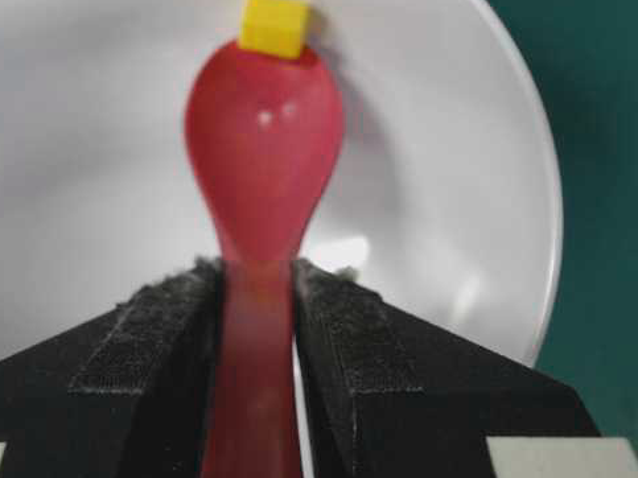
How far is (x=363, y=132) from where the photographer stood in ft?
0.764

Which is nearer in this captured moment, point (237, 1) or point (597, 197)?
point (237, 1)

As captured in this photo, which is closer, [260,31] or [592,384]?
[260,31]

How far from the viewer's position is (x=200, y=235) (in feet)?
0.795

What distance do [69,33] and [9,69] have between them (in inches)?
0.68

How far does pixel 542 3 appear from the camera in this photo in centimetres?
25.8

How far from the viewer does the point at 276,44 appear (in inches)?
7.82

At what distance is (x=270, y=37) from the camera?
19.8cm

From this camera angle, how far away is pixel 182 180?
0.242 meters

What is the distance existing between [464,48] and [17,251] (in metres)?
0.122

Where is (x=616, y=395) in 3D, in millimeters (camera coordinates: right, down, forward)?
(86, 45, 253)

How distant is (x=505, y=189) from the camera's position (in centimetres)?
19.9

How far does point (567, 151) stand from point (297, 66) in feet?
0.313

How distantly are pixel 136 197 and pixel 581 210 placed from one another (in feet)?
0.423

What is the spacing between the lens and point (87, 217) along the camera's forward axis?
0.765 feet

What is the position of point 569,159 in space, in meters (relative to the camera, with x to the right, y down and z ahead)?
(0.073, -0.023, 0.256)

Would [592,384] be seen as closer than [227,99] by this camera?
No

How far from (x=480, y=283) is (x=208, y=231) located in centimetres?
8.0

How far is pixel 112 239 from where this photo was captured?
0.776 ft

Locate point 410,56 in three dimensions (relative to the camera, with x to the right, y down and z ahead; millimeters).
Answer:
(22, -45, 212)
